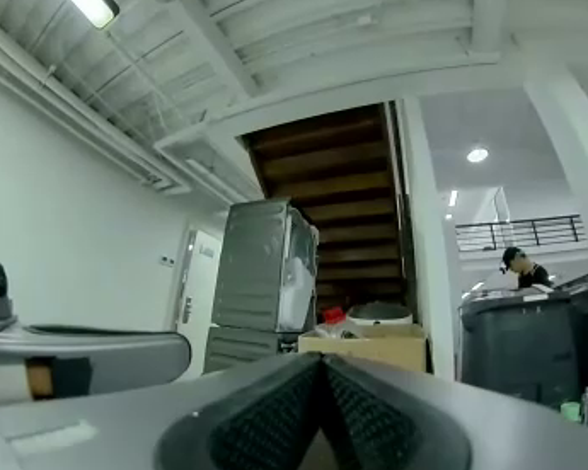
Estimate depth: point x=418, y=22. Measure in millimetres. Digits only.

1178

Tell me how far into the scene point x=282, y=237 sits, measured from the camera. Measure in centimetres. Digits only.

155.0

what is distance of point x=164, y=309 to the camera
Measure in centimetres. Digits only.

282.6

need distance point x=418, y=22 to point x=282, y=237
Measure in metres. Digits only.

1.589

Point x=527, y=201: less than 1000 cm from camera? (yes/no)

yes

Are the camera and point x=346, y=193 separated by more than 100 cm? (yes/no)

yes

